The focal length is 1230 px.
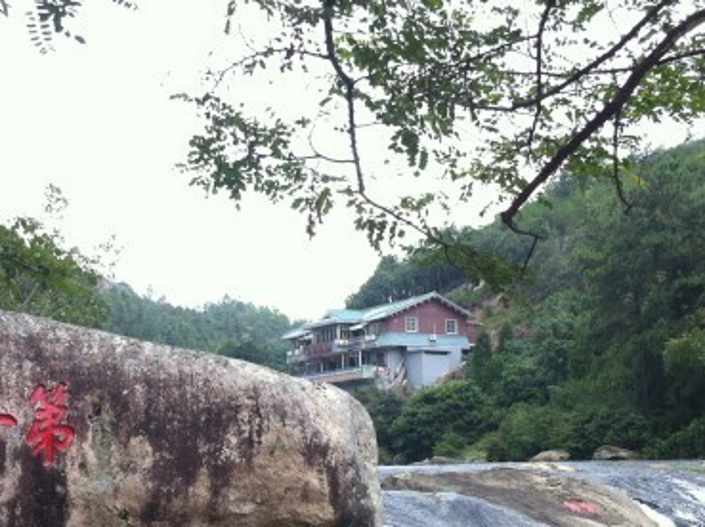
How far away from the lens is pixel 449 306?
141 ft

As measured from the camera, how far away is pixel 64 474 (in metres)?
6.22

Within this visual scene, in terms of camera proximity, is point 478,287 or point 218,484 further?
point 218,484

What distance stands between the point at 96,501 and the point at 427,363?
3563 cm

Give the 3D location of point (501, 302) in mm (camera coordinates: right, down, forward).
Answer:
(496, 133, 4126)

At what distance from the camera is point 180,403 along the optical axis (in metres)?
6.59

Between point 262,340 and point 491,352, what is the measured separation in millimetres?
13988

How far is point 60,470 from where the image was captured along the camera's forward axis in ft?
20.4

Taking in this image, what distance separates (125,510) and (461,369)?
33917 millimetres

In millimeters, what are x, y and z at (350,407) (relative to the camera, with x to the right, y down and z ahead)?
(-11, 855, 7227)

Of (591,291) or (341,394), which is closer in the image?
(341,394)

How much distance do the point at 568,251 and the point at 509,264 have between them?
33.3m

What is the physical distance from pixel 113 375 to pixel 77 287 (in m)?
2.66

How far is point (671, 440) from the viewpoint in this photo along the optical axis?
28.2m

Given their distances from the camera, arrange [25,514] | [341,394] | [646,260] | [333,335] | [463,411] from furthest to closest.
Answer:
[333,335]
[463,411]
[646,260]
[341,394]
[25,514]

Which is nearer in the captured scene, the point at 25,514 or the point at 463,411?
the point at 25,514

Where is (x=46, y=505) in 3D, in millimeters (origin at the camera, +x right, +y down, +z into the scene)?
(-1571, 1240, 6156)

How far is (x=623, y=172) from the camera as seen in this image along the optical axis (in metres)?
4.60

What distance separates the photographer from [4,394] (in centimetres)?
613

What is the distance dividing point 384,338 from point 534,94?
122ft

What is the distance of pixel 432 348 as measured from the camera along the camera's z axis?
4165 cm

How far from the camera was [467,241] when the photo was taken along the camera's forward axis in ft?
13.1

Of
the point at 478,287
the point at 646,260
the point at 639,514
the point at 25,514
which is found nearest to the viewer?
the point at 478,287
